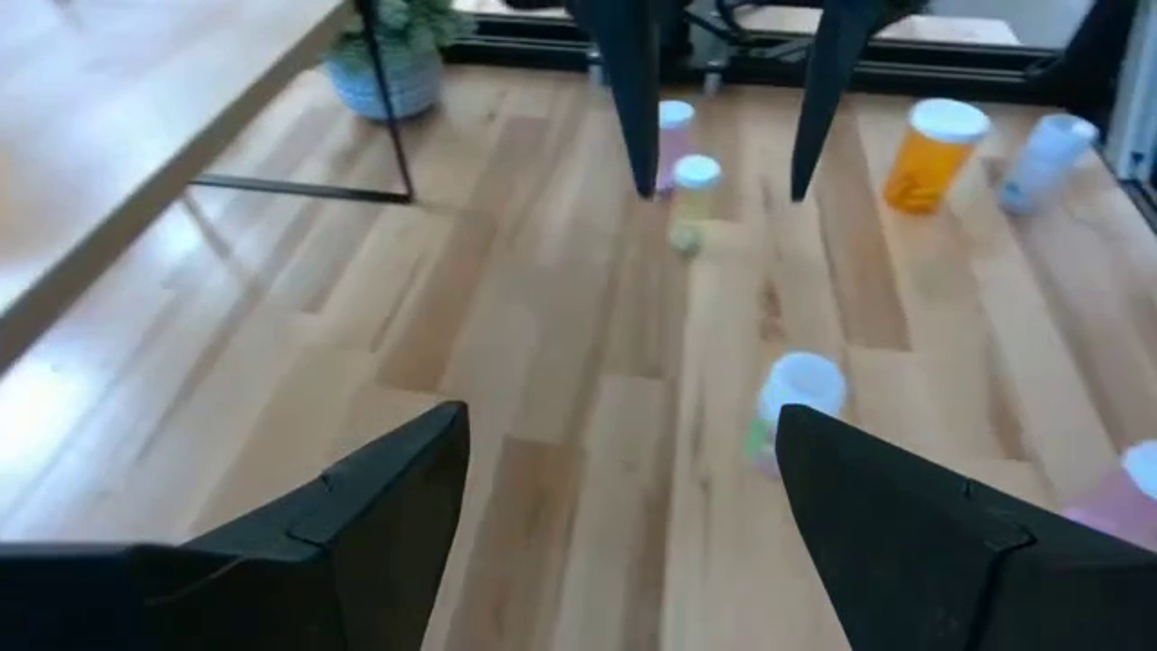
Please provide the camera-relative position of the small green potted plant as an (x, y, z) triple in millimetres, using the convention x forward, y right, z up.
437, -125, 223
